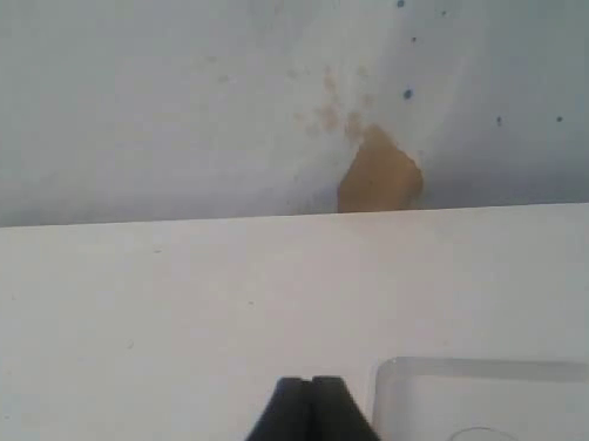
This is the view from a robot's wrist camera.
From the wrist cam's viewpoint, getting the tool on the white tray @ (580, 416) means going down.
With respect to the fingers, the white tray @ (580, 416) is located on the right.
The fingertips would draw level with the white tray @ (580, 416) after a forward move of 22cm.
